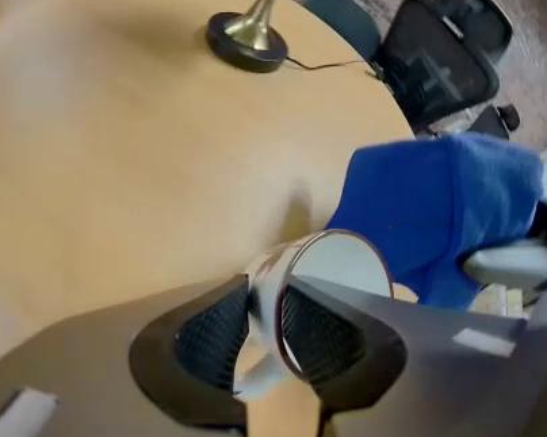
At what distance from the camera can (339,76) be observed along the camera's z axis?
33.7cm

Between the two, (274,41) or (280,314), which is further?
(274,41)

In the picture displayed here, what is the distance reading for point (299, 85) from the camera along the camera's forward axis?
0.270m

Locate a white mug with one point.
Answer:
(333, 265)

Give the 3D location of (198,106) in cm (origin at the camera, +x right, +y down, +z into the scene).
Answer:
(-8.0, -11.7, 18.6)

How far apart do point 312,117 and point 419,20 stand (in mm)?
802

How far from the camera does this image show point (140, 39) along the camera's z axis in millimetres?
165

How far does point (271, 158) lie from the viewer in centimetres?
21.3

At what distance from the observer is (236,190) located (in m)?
0.187

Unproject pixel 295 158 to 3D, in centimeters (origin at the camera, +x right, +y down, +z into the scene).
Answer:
(2.6, -6.9, 22.9)

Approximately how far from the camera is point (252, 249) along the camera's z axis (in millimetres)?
182

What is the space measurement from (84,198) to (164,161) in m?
0.074

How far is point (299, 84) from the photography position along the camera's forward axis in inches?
10.65

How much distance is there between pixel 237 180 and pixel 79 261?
0.490 ft

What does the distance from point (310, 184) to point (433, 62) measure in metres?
0.816

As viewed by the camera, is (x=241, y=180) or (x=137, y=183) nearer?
(x=137, y=183)

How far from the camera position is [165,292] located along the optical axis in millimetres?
141

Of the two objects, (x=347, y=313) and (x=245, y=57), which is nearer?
(x=347, y=313)
